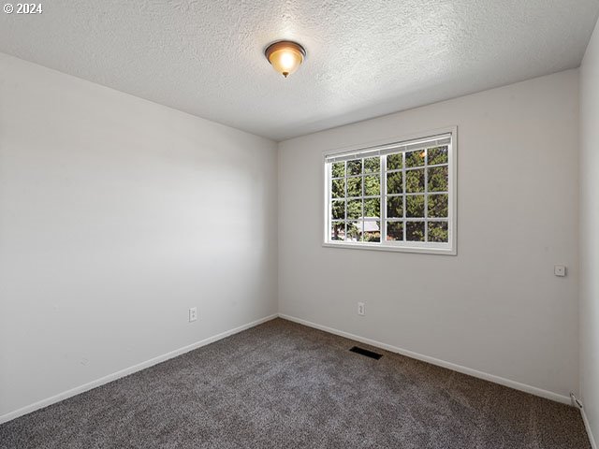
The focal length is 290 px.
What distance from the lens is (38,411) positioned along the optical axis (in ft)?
6.69

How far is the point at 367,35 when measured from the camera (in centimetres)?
175

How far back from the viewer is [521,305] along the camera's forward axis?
2303mm

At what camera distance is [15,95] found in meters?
1.99

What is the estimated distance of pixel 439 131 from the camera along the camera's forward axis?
2.70 meters

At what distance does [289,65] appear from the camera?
1901 millimetres

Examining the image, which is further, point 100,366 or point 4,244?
point 100,366

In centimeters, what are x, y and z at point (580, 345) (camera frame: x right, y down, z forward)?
(197, 85, 206)

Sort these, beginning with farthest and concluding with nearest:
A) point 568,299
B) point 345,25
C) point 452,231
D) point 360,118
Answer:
point 360,118, point 452,231, point 568,299, point 345,25

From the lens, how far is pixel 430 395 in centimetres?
223

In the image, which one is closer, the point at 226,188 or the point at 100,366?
the point at 100,366

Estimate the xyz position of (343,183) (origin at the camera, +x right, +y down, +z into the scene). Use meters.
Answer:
(0.54, -0.49, 3.54)

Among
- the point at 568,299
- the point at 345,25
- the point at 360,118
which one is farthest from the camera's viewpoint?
the point at 360,118

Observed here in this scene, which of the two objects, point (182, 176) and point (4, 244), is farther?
point (182, 176)

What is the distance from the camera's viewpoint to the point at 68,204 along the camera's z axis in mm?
2227

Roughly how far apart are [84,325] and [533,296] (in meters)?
3.50

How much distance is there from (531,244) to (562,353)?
808 millimetres

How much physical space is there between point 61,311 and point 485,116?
3.70 meters

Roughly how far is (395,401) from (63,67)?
11.3ft

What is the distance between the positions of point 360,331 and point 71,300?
8.84ft

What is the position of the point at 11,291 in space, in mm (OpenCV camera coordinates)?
(-1947, 453, 1983)

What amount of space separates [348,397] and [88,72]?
313 centimetres

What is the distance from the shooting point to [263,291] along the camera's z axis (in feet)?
12.7
